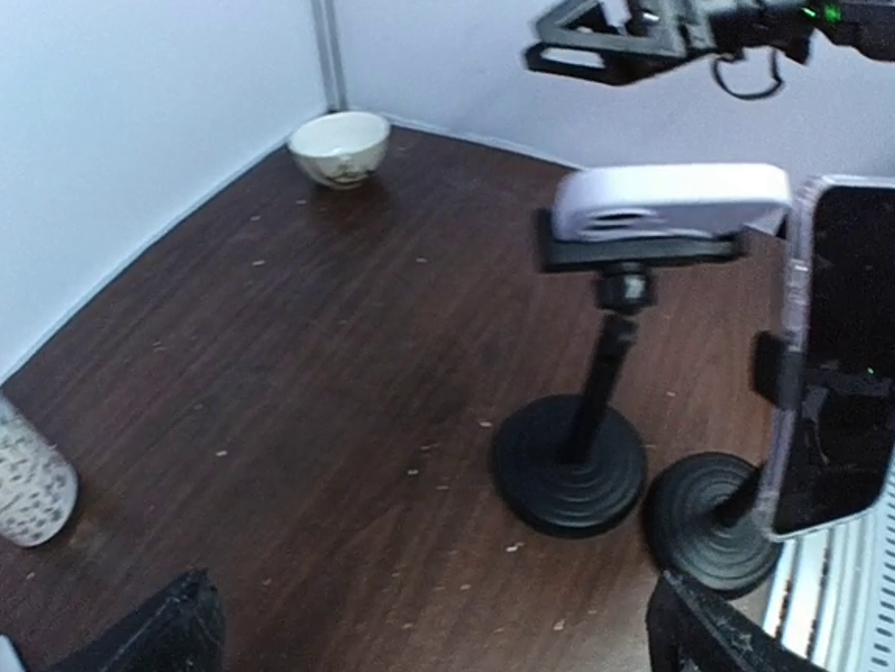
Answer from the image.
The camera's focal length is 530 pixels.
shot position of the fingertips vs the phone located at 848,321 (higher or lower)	lower
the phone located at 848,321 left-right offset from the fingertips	right 15.3 cm
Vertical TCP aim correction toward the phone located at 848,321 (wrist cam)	up
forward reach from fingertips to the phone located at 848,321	8.0 cm
